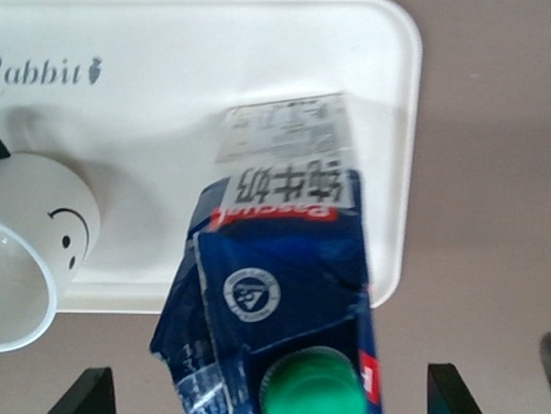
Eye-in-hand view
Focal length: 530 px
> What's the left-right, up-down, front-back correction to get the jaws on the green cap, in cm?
right by 1.3, down by 0.4, back by 1.1
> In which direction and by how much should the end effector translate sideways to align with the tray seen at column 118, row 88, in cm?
left by 10.2
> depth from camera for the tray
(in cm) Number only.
32.3
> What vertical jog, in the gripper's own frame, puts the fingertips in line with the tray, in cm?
up by 9.7
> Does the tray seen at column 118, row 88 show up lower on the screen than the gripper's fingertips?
no
